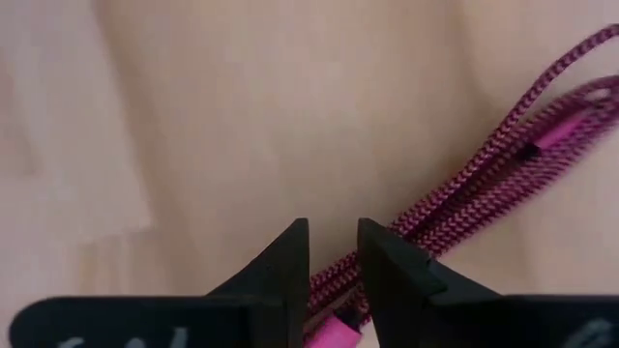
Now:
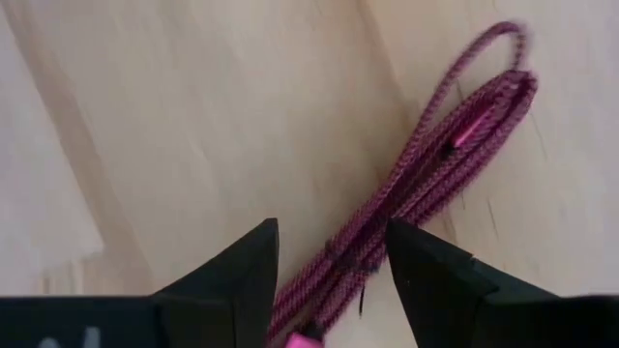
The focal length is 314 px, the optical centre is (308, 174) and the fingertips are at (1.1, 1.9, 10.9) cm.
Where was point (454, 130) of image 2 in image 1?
[539, 132]
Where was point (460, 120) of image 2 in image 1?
[548, 122]
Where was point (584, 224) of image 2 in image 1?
out of view
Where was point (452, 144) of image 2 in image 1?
[536, 144]
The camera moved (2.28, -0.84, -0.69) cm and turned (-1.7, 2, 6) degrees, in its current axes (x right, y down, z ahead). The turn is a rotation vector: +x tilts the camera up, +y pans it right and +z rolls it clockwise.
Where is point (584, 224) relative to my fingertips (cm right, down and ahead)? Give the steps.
In image 1: out of view, so can't triangulate
Depth by eye ≈ 12.1 cm
Right of the camera ≈ 10.8 cm
Down from the camera ≈ 2.0 cm
Offset = (right, down, depth) - fingertips = (10.8, 2.0, 12.1) - (1.1, 1.9, 10.9) = (9.7, 0.1, 1.2) cm
Would the fingertips close on that exact spot? no
